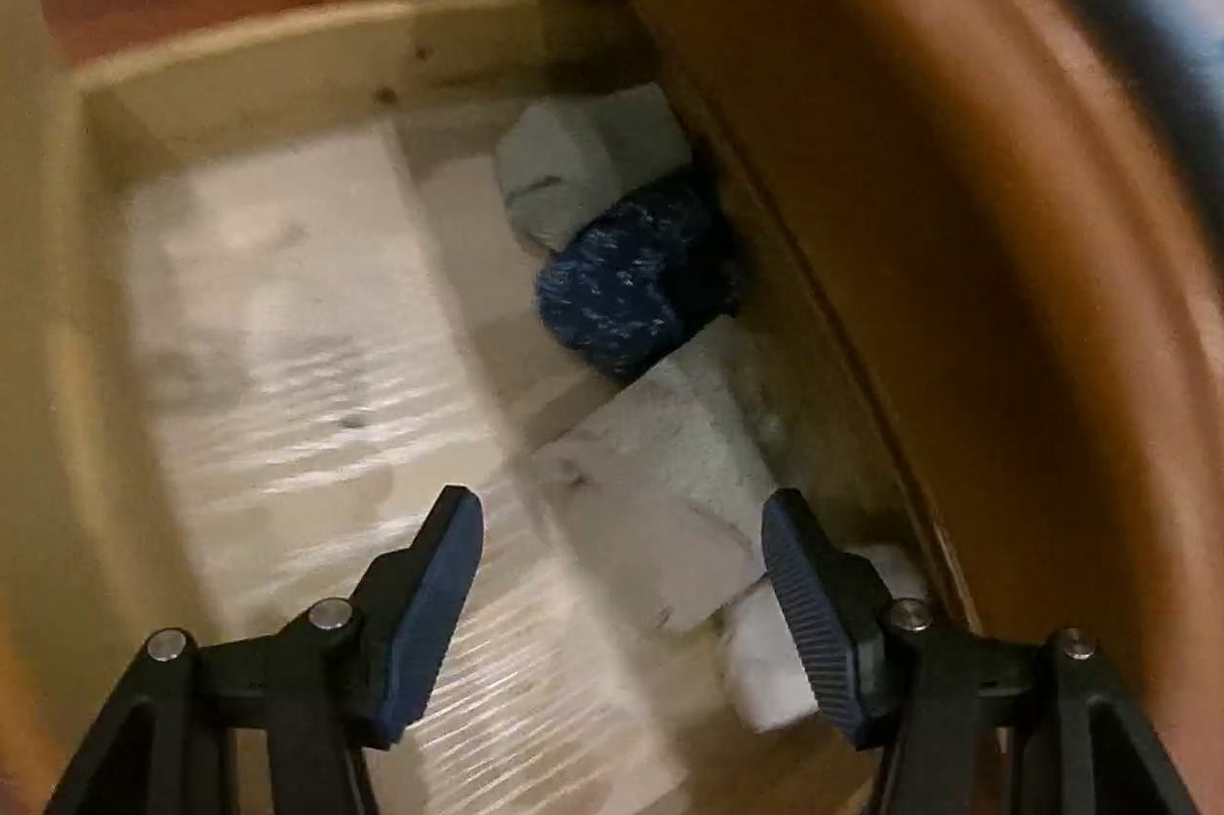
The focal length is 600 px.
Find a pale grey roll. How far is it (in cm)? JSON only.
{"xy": [587, 160], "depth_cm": 24.1}
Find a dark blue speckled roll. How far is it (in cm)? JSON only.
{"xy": [631, 290], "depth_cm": 23.6}
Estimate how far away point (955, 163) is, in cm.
7.5
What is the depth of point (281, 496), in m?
0.184
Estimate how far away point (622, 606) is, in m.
0.223
